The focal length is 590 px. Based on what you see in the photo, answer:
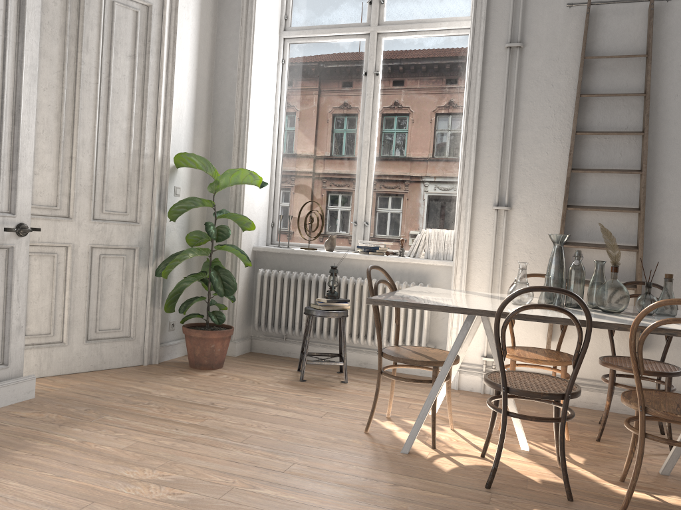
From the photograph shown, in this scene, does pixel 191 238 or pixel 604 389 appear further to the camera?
pixel 191 238

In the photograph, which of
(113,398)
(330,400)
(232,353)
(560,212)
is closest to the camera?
(113,398)

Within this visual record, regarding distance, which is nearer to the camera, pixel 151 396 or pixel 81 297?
pixel 151 396

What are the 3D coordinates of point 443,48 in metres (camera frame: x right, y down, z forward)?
(0.86, -1.76, 4.90)

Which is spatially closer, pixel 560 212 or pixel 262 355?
pixel 560 212

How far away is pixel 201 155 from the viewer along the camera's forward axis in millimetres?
4972

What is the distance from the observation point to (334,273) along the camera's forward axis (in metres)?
4.45

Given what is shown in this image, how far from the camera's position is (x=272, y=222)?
5.42 m

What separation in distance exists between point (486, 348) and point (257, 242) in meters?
2.20

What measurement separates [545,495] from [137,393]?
2.46 m

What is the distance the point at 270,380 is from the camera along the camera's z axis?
14.0 feet

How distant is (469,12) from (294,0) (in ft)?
5.23

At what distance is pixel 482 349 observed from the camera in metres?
4.33

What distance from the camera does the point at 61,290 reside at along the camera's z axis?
4.00 metres

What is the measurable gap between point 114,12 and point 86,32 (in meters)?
0.28

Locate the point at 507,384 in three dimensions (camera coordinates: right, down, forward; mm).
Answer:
(738, 551, 2613)

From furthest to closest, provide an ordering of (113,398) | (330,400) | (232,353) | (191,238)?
(232,353) > (191,238) > (330,400) > (113,398)

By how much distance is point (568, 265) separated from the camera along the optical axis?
4.12 meters

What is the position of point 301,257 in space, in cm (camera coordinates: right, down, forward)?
(-34, -2, 509)

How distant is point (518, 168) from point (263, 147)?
7.28 ft

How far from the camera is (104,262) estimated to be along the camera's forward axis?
420 centimetres

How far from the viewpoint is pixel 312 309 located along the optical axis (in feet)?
14.2

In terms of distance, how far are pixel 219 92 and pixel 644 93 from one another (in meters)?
3.26
